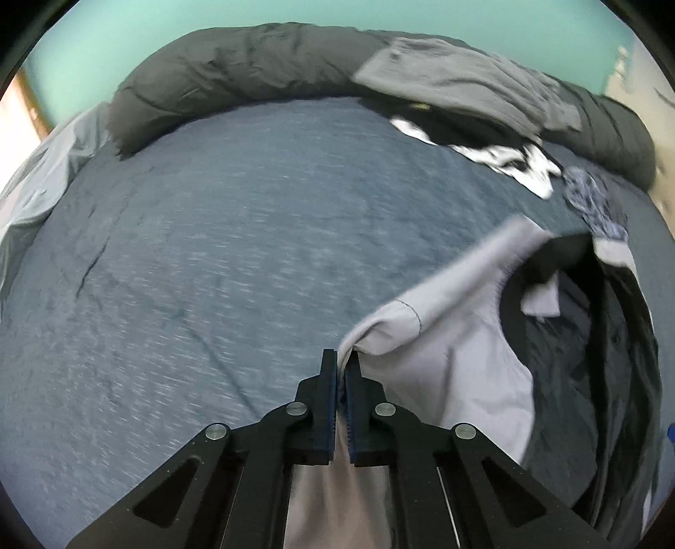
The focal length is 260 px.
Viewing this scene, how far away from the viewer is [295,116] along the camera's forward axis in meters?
0.420

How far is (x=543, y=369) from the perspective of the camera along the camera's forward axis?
17.5 cm

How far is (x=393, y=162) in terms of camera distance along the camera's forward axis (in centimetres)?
33.7

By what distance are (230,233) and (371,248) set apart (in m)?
0.158

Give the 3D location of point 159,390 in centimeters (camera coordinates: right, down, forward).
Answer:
(-16.3, 9.5, 18.2)

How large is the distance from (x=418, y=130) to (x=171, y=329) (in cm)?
46.8

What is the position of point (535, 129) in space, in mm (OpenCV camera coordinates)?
(389, -309, 330)

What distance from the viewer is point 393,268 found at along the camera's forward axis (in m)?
0.246

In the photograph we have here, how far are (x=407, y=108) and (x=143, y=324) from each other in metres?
0.496

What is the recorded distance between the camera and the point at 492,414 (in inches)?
6.24

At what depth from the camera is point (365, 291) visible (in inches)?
9.21

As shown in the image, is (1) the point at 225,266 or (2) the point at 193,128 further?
(2) the point at 193,128

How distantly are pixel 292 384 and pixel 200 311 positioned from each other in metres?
0.114

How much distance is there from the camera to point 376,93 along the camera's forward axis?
0.393 m

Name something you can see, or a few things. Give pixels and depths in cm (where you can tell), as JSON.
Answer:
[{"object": "blue bedspread", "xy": [211, 253], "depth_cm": 25.9}, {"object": "rolled dark grey duvet", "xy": [253, 63]}]

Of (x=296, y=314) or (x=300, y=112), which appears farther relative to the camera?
(x=300, y=112)

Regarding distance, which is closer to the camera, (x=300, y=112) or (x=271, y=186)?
(x=271, y=186)

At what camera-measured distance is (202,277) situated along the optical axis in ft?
0.800
